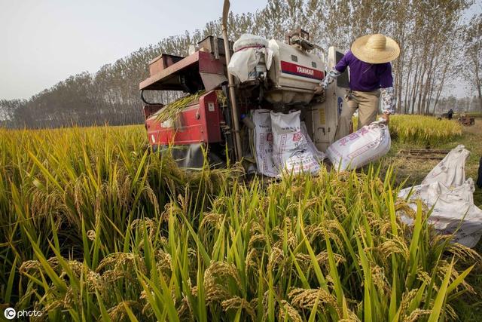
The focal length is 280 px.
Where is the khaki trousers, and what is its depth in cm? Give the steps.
Position in the image: (363, 108)
Endpoints: (334, 139), (377, 90)
Apparent span = √((377 − 334)² + (139 − 90)²) = 65 px
Real span ≈ 68.2 cm
Depth = focal length × real span / apparent span = 280 × 68.2 / 65 = 293.8 cm
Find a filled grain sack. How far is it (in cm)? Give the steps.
Position in the image: (263, 142)
Endpoints: (260, 109), (267, 176)
Apparent span = √((267 − 260)² + (176 − 109)²) = 67 px
Real span ≈ 62.3 cm
Depth = focal length × real span / apparent span = 280 × 62.3 / 67 = 260.4 cm
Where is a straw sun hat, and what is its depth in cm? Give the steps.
Position in the image: (375, 48)
Endpoints: (352, 47), (399, 50)
Apparent span = √((399 − 352)² + (50 − 47)²) = 47 px
Real span ≈ 44.1 cm
Depth = focal length × real span / apparent span = 280 × 44.1 / 47 = 262.7 cm
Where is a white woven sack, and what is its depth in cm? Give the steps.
Position in the image: (291, 145)
Endpoints: (278, 113), (303, 172)
Apparent span = √((303 − 278)² + (172 − 113)²) = 64 px
Real span ≈ 57.7 cm
Depth = focal length × real span / apparent span = 280 × 57.7 / 64 = 252.4 cm
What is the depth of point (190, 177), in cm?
189.1
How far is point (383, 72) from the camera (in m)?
2.742
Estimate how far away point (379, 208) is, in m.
1.399
